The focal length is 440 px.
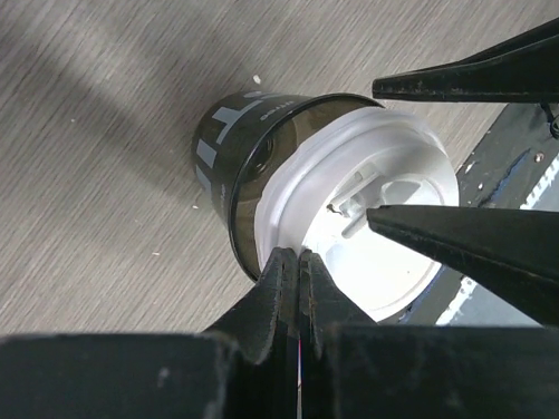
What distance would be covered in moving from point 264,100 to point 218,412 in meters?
0.172

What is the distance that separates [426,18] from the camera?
0.284 metres

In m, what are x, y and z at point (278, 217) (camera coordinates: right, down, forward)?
(0.000, 0.003, 0.141)

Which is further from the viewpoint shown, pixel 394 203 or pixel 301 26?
pixel 301 26

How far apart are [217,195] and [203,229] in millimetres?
81

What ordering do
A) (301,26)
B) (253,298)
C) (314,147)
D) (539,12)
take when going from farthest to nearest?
(539,12)
(301,26)
(314,147)
(253,298)

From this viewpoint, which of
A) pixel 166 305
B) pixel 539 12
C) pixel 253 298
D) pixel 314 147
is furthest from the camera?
pixel 539 12

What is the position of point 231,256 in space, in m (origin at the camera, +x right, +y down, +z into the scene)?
(-0.030, 0.030, 0.282)

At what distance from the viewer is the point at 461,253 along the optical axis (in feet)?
0.406

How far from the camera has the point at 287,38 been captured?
244 millimetres

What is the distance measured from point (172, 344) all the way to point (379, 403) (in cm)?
1.6

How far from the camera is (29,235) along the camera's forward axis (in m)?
0.221

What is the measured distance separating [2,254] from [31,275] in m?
0.018

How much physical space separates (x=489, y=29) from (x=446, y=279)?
0.219m

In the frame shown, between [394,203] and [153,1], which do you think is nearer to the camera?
[394,203]

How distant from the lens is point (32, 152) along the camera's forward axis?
20.8cm

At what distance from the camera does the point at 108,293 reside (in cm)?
25.2

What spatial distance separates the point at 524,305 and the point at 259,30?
19.0 cm

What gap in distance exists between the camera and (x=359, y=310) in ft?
0.296

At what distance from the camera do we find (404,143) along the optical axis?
0.139 m

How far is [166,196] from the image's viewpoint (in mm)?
247

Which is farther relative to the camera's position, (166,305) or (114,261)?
(166,305)

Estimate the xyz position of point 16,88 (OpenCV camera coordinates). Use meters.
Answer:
(-0.114, -0.053, 0.195)
